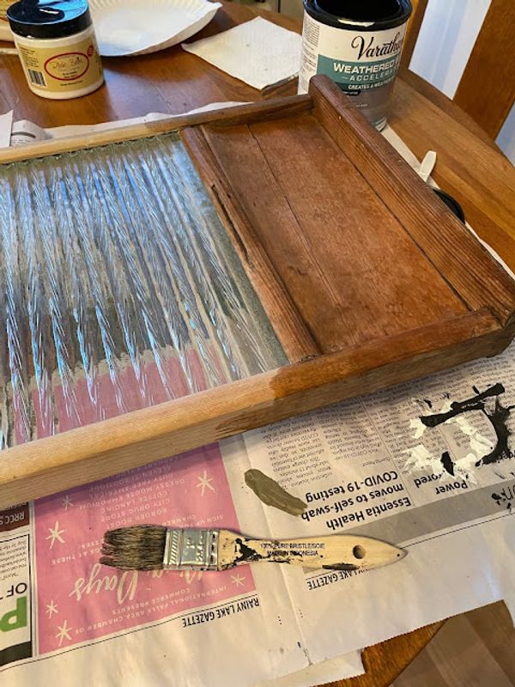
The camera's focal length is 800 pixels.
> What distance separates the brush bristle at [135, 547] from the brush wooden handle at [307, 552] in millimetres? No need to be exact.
roughly 119 millimeters
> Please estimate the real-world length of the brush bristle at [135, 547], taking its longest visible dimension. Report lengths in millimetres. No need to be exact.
roughly 44 millimeters
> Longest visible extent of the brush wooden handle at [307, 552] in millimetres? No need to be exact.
roughly 128 millimeters
